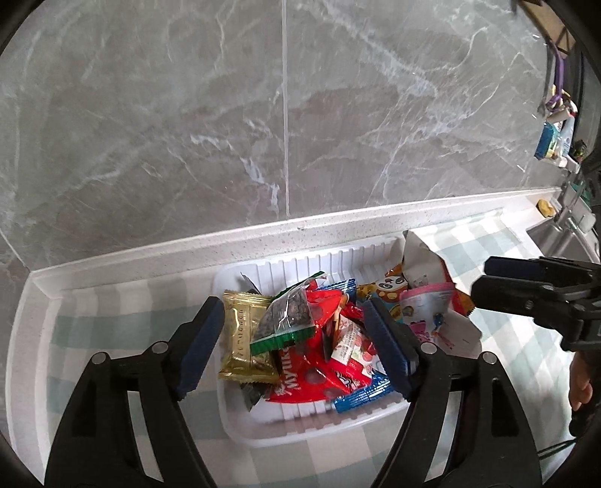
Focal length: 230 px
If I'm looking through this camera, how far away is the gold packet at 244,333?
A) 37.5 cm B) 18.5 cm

B) 18.5 cm

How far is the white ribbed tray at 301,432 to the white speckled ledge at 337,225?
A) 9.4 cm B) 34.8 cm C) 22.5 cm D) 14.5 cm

C) 22.5 cm

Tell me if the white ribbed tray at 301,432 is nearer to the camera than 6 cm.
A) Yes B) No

B) No

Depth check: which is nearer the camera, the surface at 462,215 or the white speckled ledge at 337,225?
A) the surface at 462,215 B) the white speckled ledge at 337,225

B) the white speckled ledge at 337,225

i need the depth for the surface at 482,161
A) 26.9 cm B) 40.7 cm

A) 26.9 cm

